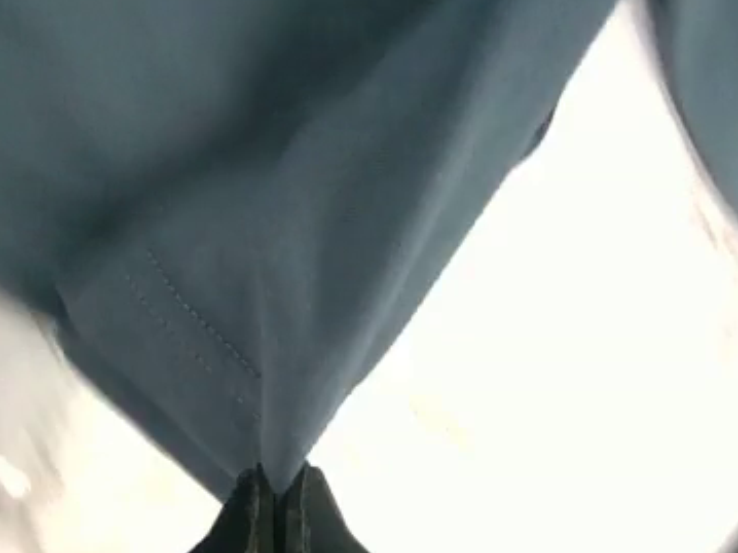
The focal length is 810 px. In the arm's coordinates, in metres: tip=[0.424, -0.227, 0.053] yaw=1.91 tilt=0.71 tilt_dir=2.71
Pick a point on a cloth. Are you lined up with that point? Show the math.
Cloth: pixel (210, 120)
Going straight down, the gripper lands at: (190, 405)
Gap right in the picture: about 0.012 m
Gap up in the picture: about 0.061 m
Picture right, in the arm's axes = (cos(yaw), sin(yaw)) = (cos(1.91), sin(1.91)) = (-0.333, 0.943)
Picture up, in the arm's axes = (-sin(yaw), cos(yaw)) = (-0.943, -0.333)
Move = gap right * picture right + gap up * picture up = 0.012 * (-0.333, 0.943) + 0.061 * (-0.943, -0.333) = (-0.062, -0.009) m
Target = tip + move = (0.424, -0.227) + (-0.062, -0.009) = (0.362, -0.236) m
Distance to move = sqrt((-0.062)^2 + (-0.009)^2) = 0.063 m
Lined up (within 0.02 m)? 0.063 >= 0.02, so no
